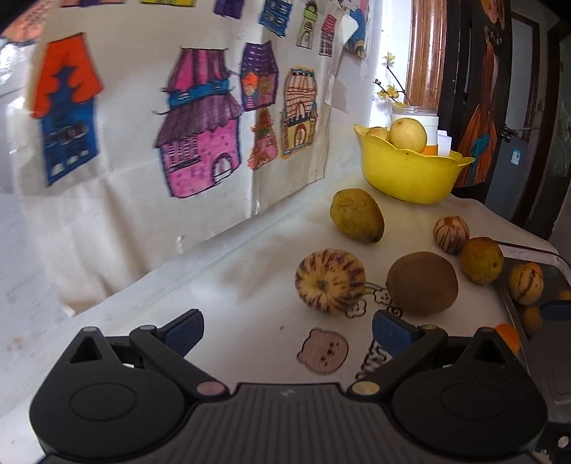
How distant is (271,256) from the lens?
0.840 feet

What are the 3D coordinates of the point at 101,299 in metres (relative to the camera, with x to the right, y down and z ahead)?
(-0.106, 0.030, 0.121)

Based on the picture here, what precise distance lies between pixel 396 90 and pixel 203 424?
0.528m

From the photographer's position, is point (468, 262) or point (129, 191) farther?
point (468, 262)

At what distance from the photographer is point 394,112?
1.169 ft

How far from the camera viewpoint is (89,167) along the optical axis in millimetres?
113

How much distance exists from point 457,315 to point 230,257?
0.222 m

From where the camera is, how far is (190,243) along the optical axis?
19.1 centimetres

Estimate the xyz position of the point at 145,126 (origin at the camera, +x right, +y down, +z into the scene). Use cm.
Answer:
(-8.7, -7.4, 13.3)

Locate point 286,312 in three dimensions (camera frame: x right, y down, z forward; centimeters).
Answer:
(-0.1, 5.0, 20.1)

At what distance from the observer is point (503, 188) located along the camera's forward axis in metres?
1.322

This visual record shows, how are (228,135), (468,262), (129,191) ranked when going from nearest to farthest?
1. (129,191)
2. (228,135)
3. (468,262)

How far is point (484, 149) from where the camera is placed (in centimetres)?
84.3

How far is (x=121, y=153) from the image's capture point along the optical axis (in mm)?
127

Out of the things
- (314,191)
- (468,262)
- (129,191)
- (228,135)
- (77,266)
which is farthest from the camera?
(314,191)

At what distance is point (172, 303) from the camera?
19.1 cm

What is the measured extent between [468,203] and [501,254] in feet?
0.932

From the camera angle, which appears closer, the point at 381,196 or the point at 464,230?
the point at 464,230

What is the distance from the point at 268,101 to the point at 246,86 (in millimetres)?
35

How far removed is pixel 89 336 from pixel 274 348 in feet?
0.396

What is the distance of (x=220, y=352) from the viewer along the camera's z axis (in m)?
0.163

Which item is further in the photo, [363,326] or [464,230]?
[464,230]

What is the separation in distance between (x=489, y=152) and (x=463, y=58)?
1.982ft
